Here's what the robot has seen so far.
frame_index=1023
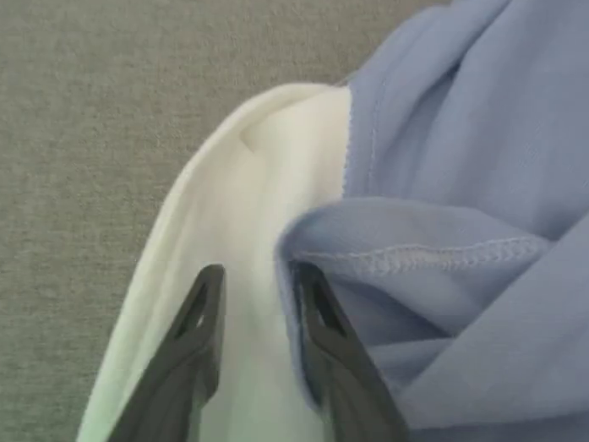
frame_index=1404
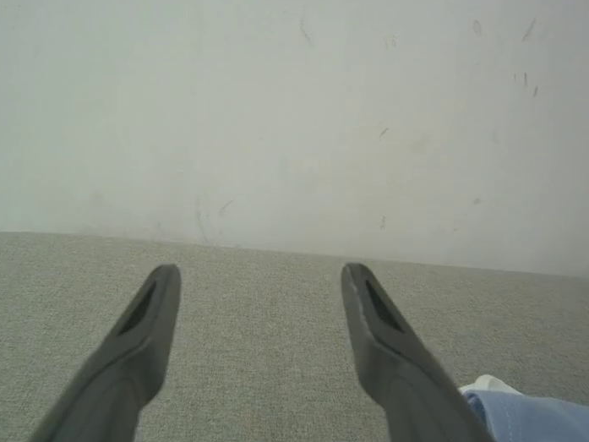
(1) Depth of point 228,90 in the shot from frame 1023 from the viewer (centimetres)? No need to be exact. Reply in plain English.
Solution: Point 228,90 in the shot from frame 1023 is at a depth of 17 centimetres.
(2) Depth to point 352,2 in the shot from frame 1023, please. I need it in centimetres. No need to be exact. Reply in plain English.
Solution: Looking through the camera, point 352,2 in the shot from frame 1023 is about 21 centimetres away.
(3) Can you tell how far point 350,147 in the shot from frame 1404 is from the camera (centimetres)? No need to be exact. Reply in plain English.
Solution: The depth of point 350,147 in the shot from frame 1404 is 55 centimetres.
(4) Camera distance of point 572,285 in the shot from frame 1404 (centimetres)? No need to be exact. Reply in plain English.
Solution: The z-distance from the camera to point 572,285 in the shot from frame 1404 is 45 centimetres.
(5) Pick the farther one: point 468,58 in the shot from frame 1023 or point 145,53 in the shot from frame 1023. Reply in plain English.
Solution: Ranking point 468,58 in the shot from frame 1023 and point 145,53 in the shot from frame 1023 by depth, the farther comes out as point 145,53 in the shot from frame 1023.
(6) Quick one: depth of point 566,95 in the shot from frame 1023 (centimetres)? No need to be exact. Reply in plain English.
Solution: Measured from the camera, point 566,95 in the shot from frame 1023 is 15 centimetres away.
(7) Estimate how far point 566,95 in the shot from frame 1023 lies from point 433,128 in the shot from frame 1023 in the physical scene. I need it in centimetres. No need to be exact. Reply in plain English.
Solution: The distance separating point 433,128 in the shot from frame 1023 and point 566,95 in the shot from frame 1023 is roughly 6 centimetres.
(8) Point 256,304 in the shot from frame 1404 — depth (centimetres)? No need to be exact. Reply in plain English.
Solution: Measured from the camera, point 256,304 in the shot from frame 1404 is 35 centimetres away.
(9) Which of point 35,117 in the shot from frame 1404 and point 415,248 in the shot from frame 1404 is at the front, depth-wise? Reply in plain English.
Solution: Of the two, point 35,117 in the shot from frame 1404 and point 415,248 in the shot from frame 1404, the one nearest the camera is point 35,117 in the shot from frame 1404.
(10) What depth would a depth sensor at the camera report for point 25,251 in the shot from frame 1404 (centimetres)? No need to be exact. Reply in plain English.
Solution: Relative to the camera, point 25,251 in the shot from frame 1404 sits at a depth of 41 centimetres.
